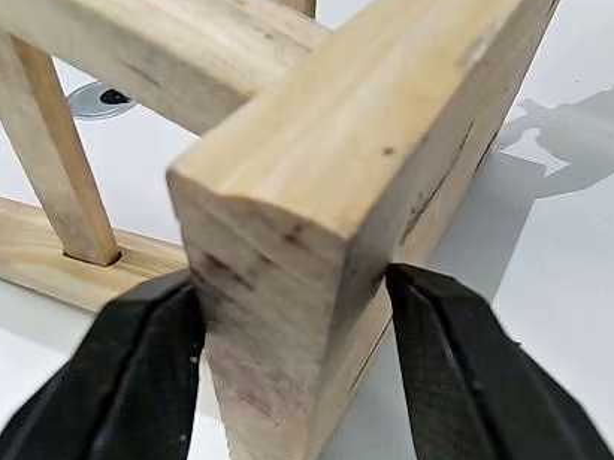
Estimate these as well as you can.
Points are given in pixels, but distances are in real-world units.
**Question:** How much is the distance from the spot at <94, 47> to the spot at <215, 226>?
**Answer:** 6 cm

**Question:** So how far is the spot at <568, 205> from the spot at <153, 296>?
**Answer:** 25 cm

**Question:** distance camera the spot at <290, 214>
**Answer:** 6 cm

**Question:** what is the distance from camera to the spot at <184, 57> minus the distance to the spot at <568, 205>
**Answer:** -17 cm

